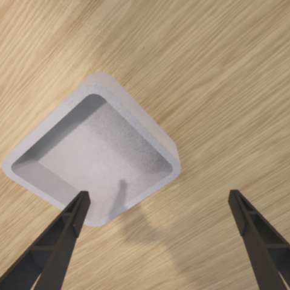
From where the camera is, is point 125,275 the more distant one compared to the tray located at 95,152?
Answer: Yes
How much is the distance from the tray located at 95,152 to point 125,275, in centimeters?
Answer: I get 22 cm.
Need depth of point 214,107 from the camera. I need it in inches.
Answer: It's about 8 in away.
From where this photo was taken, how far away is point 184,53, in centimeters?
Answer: 17 cm.
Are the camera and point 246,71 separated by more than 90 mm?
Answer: Yes
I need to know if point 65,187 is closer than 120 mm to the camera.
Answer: No
